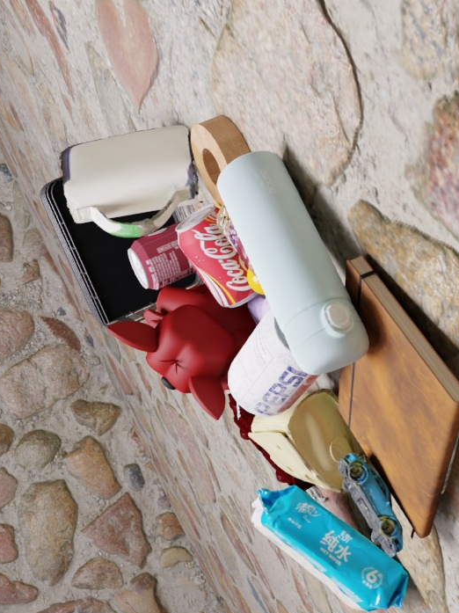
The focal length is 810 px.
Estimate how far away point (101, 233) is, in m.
1.00
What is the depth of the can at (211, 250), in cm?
88.6
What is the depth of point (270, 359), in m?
0.77
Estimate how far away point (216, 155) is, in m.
0.83
